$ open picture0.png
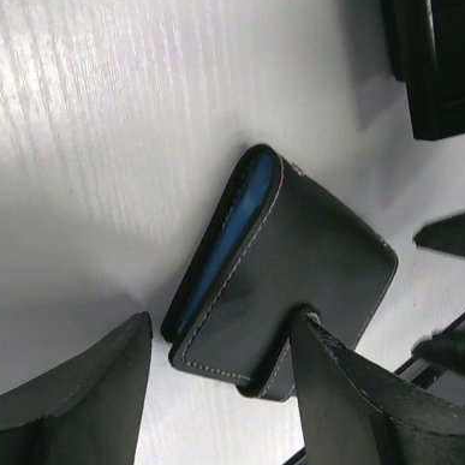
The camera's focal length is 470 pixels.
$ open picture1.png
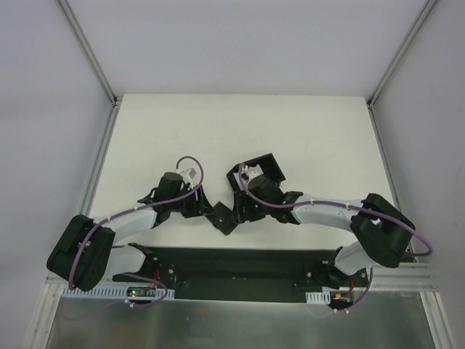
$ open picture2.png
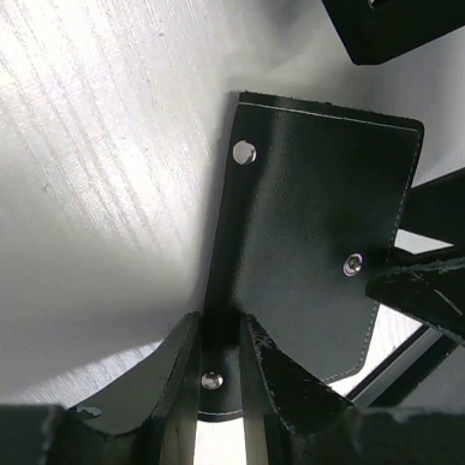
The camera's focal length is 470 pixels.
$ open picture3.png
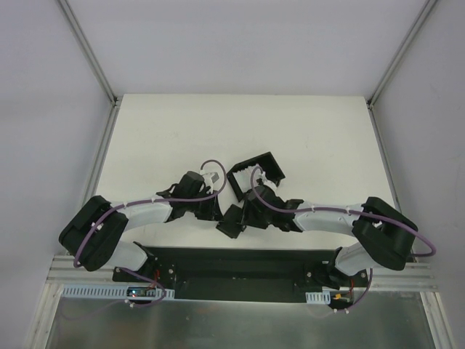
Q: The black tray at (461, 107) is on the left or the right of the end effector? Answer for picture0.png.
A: right
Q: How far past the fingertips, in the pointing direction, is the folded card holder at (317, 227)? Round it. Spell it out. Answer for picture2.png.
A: one inch
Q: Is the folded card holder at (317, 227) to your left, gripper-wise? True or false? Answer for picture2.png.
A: false
